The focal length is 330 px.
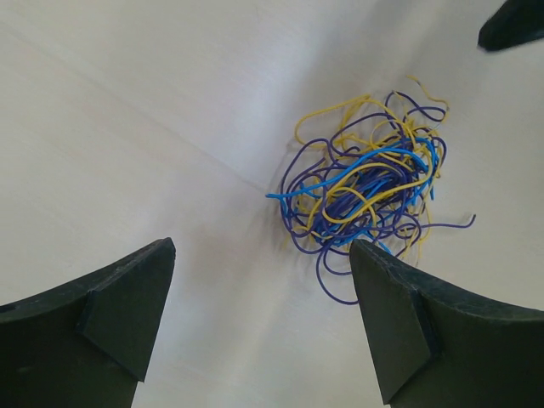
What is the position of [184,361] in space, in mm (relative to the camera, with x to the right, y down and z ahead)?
(-62, 105, 228)

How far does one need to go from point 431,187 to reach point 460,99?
81 mm

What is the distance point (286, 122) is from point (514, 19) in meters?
0.148

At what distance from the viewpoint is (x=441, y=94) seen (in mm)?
260

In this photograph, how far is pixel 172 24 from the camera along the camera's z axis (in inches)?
9.21

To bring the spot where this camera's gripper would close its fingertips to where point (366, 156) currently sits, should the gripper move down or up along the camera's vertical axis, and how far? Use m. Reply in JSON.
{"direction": "up", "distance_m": 0.050}

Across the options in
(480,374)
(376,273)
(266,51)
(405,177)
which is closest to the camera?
(480,374)

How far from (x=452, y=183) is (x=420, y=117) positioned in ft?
0.187

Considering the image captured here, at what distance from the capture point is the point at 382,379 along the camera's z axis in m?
0.112

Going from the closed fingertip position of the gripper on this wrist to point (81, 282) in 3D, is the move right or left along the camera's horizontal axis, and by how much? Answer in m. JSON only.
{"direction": "left", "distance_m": 0.049}

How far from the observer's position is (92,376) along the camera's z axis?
0.279 feet

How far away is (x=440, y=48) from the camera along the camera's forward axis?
261mm

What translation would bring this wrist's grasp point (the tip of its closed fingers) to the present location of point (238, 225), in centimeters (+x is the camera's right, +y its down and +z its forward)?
(-2.0, -0.4, 8.7)

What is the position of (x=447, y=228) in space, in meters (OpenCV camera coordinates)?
(0.135, 0.015, 0.257)

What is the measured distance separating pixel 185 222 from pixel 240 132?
0.075 metres

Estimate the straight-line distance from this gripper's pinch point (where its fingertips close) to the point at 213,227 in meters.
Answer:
0.092

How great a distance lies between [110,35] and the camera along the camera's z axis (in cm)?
22.8

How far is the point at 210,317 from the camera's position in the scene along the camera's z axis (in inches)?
9.10

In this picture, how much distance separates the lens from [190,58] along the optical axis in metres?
0.235

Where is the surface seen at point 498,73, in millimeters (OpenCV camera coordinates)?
(182, -110, 267)

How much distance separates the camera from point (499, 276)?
0.261 metres

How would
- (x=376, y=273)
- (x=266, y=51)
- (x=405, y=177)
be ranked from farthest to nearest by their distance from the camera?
(x=266, y=51) > (x=405, y=177) > (x=376, y=273)

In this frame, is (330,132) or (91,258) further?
(330,132)

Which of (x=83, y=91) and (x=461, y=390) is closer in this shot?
(x=461, y=390)

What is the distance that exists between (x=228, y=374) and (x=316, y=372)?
0.064 m

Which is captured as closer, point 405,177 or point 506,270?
point 405,177

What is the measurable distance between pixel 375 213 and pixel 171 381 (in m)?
0.180
